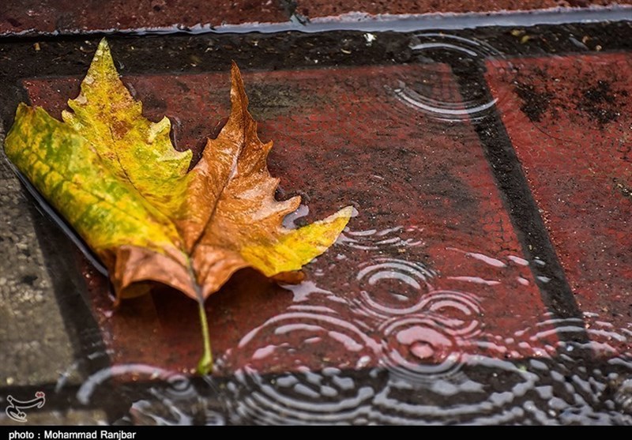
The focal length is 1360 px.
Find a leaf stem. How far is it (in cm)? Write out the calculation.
Pixel: (207, 344)
Edges: (202, 301), (206, 374)
Size in the image = sqrt((206 - 202)^2 + (374 - 301)^2) = 73 px
Actual size ≈ 2.6 cm
Distance from the camera = focal length * actual size / size in the image = 1360 * 2.6 / 73 = 48.4 cm
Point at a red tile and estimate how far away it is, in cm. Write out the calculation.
Pixel: (385, 254)
Edges: (33, 100), (527, 270)
Size in the image = sqrt((527 - 33)^2 + (270 - 100)^2) = 522 px
Actual size ≈ 21.4 cm
Distance from the camera = focal length * actual size / size in the image = 1360 * 21.4 / 522 = 55.8 cm
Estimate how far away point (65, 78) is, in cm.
61.9
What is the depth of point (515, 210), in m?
0.580
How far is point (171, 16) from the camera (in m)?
0.662
